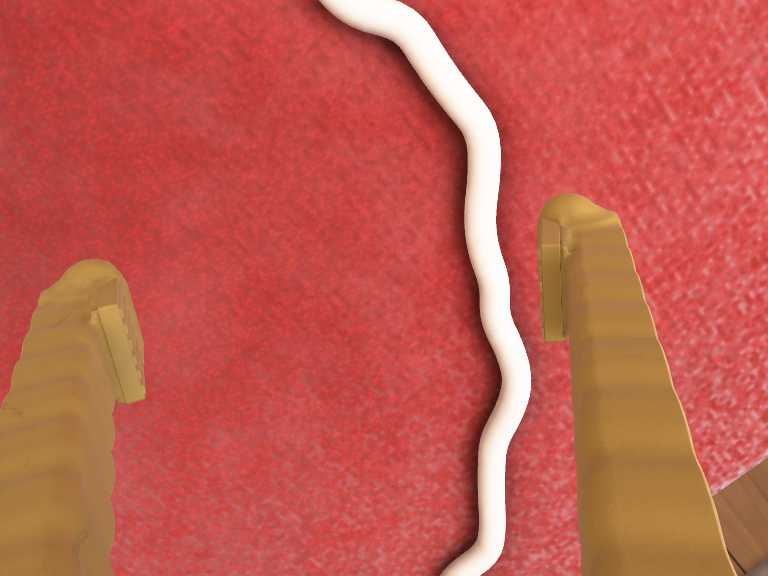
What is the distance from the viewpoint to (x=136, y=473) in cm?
36.0

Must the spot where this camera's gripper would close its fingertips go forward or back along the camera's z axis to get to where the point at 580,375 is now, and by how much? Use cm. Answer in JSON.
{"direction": "back", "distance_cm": 10.6}

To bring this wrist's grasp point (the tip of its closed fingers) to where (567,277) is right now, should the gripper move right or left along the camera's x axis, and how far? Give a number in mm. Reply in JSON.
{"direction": "right", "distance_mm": 68}

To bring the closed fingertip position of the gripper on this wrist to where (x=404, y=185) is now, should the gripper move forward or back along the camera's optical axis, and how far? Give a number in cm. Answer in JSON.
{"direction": "forward", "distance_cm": 8.9}

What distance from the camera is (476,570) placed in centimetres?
38.9

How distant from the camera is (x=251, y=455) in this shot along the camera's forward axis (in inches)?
14.34

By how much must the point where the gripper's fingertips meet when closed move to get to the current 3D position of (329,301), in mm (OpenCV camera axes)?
(-12, 10, 105)

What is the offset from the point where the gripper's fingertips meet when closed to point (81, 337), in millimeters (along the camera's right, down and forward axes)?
(-65, 16, -57)

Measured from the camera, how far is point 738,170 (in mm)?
340

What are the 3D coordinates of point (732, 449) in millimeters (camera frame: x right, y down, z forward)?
(215, 100, 402)

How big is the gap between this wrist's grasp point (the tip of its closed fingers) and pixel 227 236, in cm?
10.9

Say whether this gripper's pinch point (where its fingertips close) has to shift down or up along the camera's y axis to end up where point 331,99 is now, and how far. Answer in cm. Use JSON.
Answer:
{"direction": "up", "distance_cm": 8.5}

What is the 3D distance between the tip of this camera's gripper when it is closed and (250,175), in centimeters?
10.5

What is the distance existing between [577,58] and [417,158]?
8.9 cm

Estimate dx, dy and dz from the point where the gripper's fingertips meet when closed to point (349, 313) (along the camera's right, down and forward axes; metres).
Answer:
(-0.002, 0.016, 0.109)

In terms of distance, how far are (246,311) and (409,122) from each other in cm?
12.6

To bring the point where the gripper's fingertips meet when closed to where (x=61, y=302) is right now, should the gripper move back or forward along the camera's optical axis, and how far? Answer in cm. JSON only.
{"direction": "back", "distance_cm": 3.2}

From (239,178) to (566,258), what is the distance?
178 millimetres

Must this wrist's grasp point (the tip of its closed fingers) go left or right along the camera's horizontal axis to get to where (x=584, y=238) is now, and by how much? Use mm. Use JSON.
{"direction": "right", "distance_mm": 77}

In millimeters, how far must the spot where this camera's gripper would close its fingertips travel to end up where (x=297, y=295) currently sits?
106
